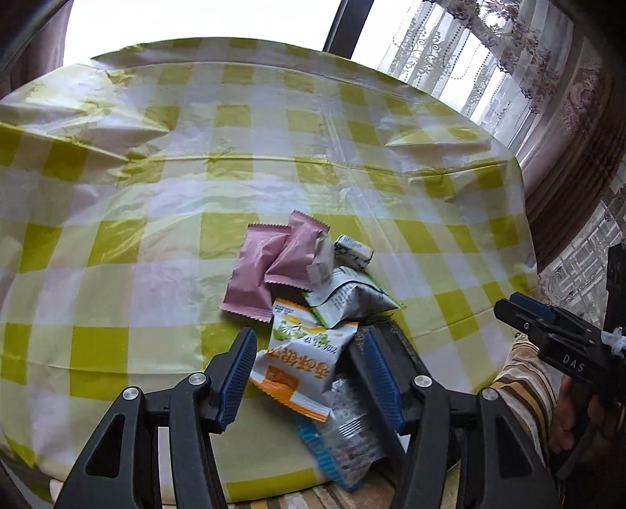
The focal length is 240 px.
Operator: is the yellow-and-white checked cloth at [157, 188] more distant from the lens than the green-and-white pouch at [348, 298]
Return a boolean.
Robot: true
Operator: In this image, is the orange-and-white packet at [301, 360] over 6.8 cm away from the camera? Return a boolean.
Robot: true
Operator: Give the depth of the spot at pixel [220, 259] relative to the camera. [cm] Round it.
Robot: The camera is 19 cm from the spot at pixel [220, 259].
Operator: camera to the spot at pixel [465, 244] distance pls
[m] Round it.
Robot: 0.31 m, roughly.
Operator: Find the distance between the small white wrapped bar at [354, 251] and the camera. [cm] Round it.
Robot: Approximately 21 cm.
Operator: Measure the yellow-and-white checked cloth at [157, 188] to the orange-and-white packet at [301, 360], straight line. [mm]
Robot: That's roughly 226 mm.
